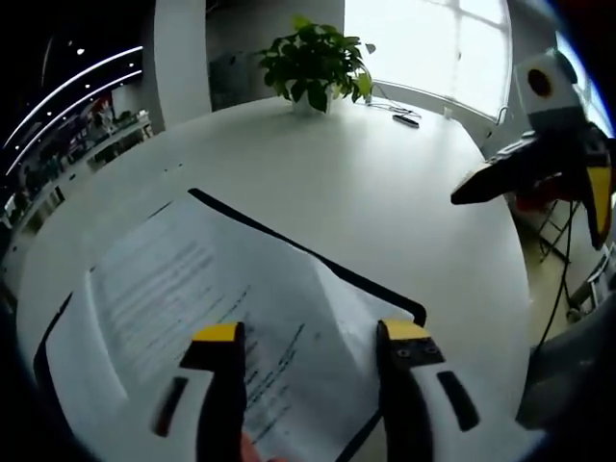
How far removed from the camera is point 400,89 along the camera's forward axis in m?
1.526

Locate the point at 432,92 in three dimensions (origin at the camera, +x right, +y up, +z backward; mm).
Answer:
(1217, 1376, -1402)

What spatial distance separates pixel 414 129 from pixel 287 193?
0.565 meters

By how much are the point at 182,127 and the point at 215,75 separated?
2.867 meters

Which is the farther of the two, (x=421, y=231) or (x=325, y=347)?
(x=421, y=231)

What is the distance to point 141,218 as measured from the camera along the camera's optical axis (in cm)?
21.3

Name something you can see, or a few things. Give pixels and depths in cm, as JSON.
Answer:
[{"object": "folder", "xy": [192, 278], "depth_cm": 14.4}]

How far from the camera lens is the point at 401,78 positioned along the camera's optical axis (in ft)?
4.835

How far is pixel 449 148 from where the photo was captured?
44.1 cm

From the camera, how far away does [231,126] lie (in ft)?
1.723

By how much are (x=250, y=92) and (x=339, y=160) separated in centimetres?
290.3

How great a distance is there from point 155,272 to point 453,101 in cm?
235.8

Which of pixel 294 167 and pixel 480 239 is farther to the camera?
pixel 294 167

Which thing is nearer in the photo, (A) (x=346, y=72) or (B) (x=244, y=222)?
(B) (x=244, y=222)

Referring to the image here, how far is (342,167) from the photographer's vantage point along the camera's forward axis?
0.982 feet

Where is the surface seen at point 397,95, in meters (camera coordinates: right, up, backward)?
(0.880, 1.360, -1.579)

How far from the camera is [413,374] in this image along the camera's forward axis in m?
0.056

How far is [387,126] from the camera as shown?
0.530 meters
